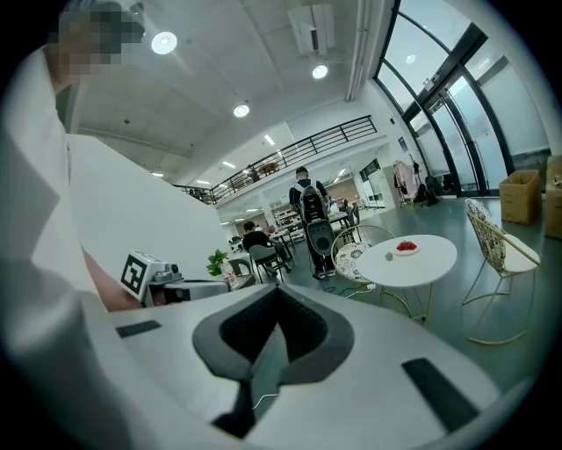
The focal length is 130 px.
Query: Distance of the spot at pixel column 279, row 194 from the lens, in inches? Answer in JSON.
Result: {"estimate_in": 206.9}
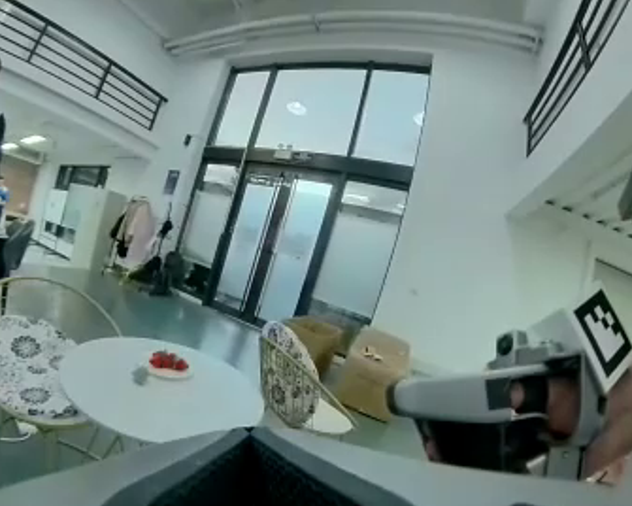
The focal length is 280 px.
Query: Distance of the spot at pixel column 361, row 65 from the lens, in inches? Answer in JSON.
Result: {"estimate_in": 172.3}
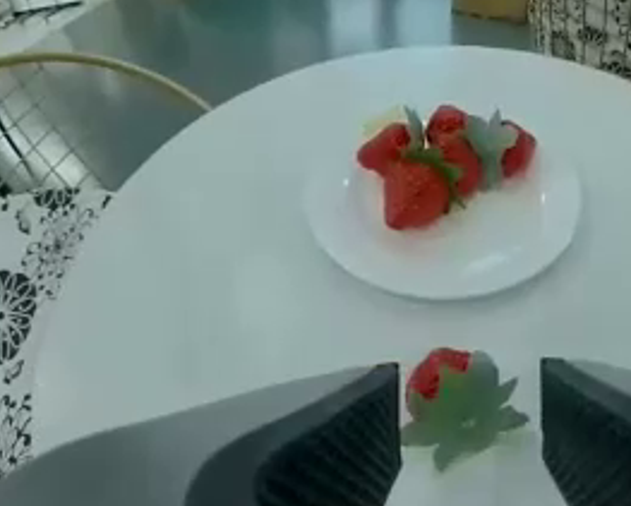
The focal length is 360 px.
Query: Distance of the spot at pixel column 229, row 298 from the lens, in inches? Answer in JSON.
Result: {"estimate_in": 7.4}
